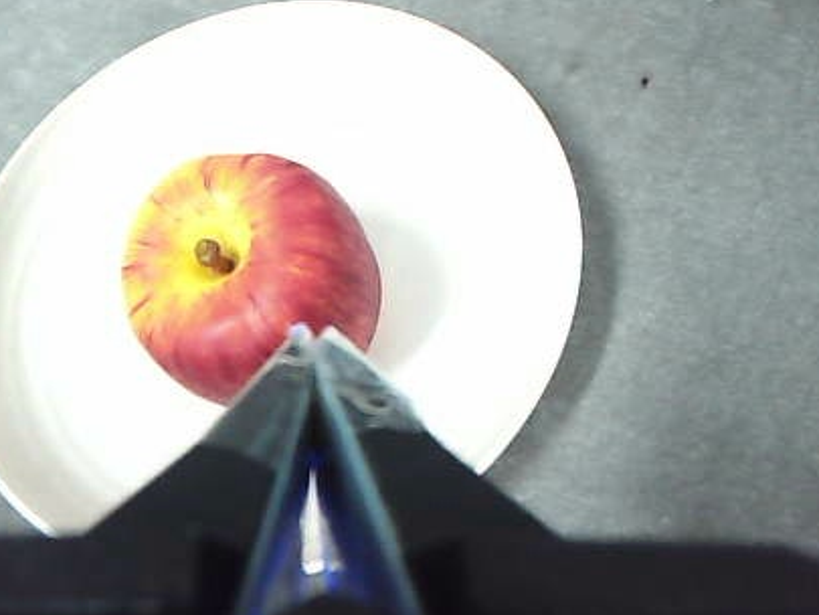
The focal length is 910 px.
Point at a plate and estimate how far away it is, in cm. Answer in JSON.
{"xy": [445, 156], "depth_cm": 30.3}
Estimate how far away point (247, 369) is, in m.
0.225
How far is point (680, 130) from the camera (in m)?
0.300
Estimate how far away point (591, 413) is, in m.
0.257
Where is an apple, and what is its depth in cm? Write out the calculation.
Location: (247, 247)
Edges: (128, 311), (359, 224)
Span in the image = √((359 - 128)² + (311 - 224)²) = 247 px
True span ≈ 6.5 cm
Distance = focal length × true span / span in the image = 910 × 6.5 / 247 = 23.9 cm
